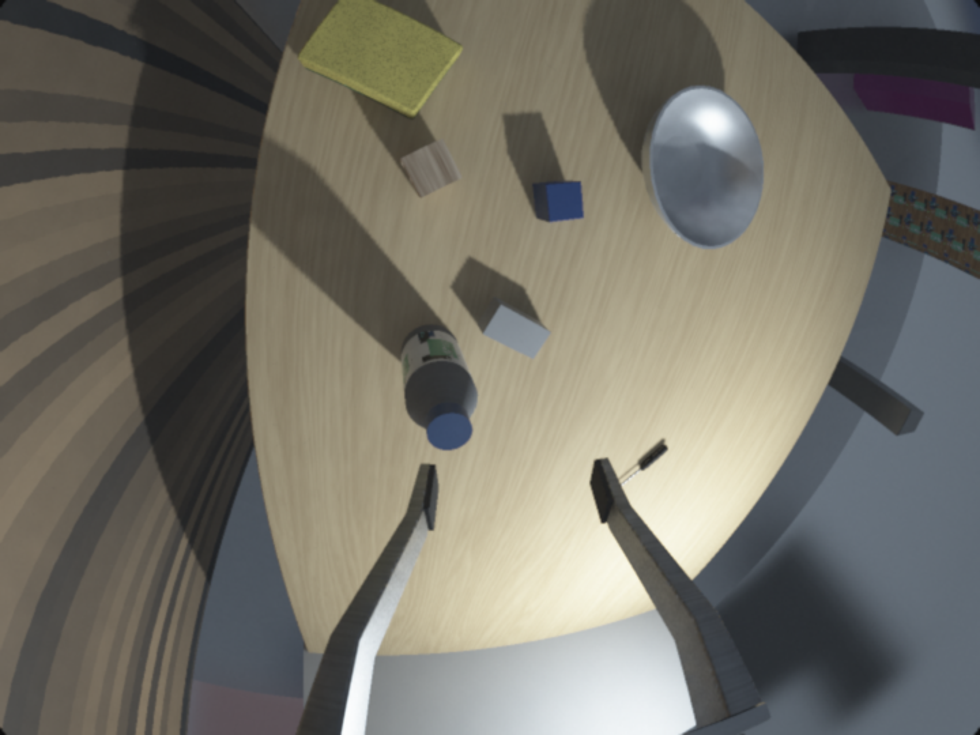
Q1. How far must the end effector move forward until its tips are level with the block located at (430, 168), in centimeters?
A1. Approx. 16.9 cm.

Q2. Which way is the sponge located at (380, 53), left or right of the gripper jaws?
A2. The sponge located at (380, 53)? left.

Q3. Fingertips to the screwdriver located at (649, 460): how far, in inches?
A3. Something like 16.2 in.

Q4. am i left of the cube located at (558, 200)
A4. yes

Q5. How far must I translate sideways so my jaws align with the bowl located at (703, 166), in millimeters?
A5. 214 mm to the right to line up with the bowl located at (703, 166).

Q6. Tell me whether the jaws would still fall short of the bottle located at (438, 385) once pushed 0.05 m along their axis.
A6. yes

